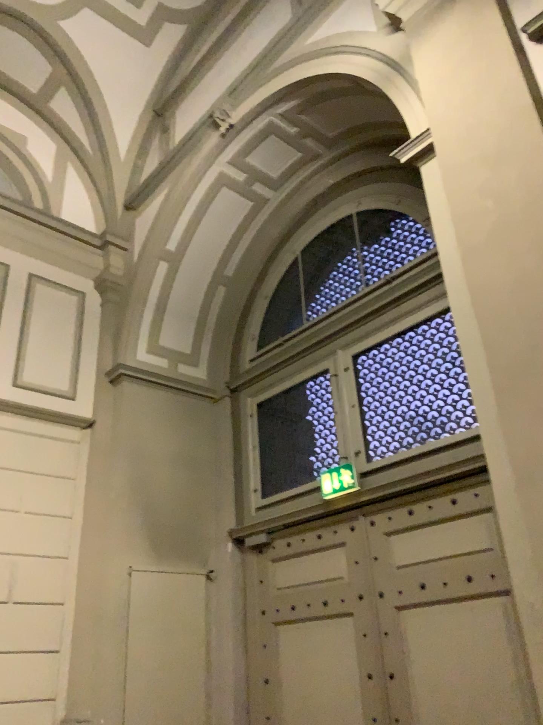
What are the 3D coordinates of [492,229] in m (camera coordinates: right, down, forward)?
(1.05, -0.60, 2.87)

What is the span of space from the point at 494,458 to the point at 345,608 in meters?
2.39

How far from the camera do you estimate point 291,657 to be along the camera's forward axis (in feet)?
15.8

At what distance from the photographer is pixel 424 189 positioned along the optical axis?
3.57 meters

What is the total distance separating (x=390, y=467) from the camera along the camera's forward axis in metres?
4.53

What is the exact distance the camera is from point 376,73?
164 inches

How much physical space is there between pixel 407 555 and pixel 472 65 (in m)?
3.15

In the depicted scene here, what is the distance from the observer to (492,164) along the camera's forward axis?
2.97m

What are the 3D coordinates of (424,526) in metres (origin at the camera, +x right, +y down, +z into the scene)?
(1.08, 1.20, 4.23)

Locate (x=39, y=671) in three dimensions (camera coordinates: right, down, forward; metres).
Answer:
(-1.82, 2.49, 4.76)

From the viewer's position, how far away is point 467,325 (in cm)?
297

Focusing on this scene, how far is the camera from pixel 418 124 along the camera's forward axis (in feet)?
11.7

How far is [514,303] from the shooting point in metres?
2.66

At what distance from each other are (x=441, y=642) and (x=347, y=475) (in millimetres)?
1334

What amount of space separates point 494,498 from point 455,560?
1.51 metres

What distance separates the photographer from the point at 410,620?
411 centimetres
